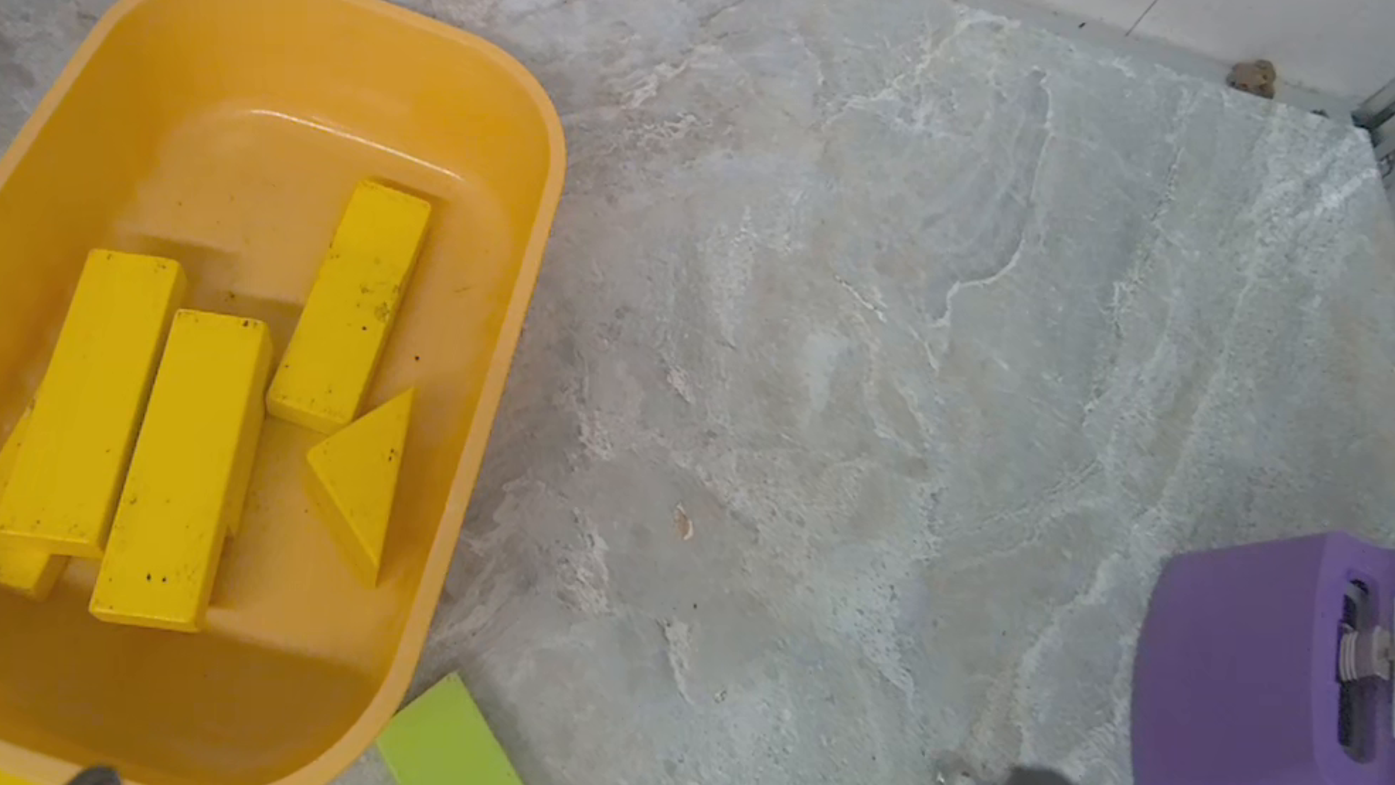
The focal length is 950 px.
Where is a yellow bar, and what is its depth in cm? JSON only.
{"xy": [125, 301], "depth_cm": 31.4}
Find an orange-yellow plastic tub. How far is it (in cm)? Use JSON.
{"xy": [257, 88], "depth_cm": 38.4}
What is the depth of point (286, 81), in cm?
38.1
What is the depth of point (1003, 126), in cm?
46.3
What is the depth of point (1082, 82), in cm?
48.9
